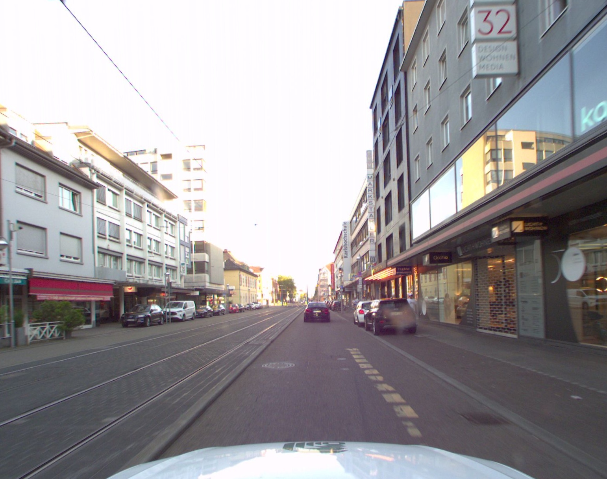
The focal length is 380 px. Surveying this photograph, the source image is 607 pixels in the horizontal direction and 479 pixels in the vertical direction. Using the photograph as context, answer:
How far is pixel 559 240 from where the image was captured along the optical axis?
10111 millimetres

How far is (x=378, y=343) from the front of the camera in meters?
13.1

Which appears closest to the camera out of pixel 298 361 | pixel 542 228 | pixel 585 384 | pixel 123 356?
pixel 585 384

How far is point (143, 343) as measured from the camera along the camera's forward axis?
14.6 metres

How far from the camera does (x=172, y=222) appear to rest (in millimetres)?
47234

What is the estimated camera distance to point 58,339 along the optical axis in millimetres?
18899

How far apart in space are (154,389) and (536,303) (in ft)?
34.4

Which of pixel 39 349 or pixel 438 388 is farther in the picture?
pixel 39 349

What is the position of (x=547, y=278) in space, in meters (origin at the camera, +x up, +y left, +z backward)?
(-1.08, -6.81, -10.45)

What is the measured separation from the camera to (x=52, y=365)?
9.57m

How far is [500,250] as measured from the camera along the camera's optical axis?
13765 mm

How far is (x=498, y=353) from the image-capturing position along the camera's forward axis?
938 cm

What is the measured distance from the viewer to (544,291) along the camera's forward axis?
10.6 meters

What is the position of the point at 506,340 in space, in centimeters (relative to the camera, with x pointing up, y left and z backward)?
(-320, -654, -1181)

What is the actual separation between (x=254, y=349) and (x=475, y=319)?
9.33 m

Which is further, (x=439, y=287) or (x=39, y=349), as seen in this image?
(x=439, y=287)

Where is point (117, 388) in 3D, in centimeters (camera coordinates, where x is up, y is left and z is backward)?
(-255, 320, -635)

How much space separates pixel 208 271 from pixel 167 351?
51.2m

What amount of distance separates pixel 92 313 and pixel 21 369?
20.9 meters

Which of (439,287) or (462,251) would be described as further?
(439,287)

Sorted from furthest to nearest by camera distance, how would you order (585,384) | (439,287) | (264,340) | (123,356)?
1. (439,287)
2. (264,340)
3. (123,356)
4. (585,384)

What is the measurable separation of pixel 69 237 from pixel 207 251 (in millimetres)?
35501

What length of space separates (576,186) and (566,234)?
4.04 meters
